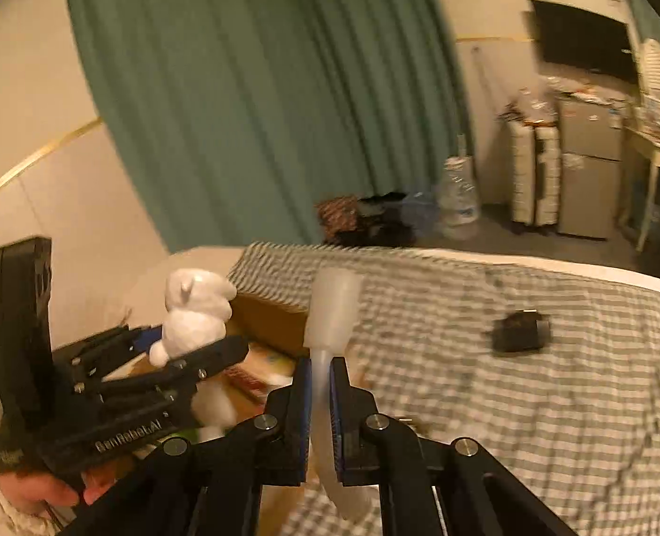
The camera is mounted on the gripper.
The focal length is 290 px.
**Question:** what is distance between the spot at (221, 81) and the spot at (82, 358)
[A] 1.311 m
[B] 0.331 m
[C] 0.659 m
[D] 2.606 m
**Answer:** [A]

**Question:** Give the 3D distance separating the spot at (143, 344) and the spot at (74, 226).
[A] 1.457 m
[B] 0.754 m
**Answer:** [B]

**Question:** How much distance separates the camera from the spot at (74, 226)?
[A] 1.105 m
[B] 0.590 m
[C] 0.315 m
[D] 2.068 m
**Answer:** [B]

**Question:** From the camera, how far is the spot at (413, 151)?
[A] 5.224 m
[B] 8.678 m
[C] 3.145 m
[D] 1.894 m
**Answer:** [D]

**Question:** What distance is there between the spot at (413, 151) and the spot at (504, 460)?
[A] 2.008 m
[B] 4.068 m
[C] 0.490 m
[D] 0.992 m
**Answer:** [A]

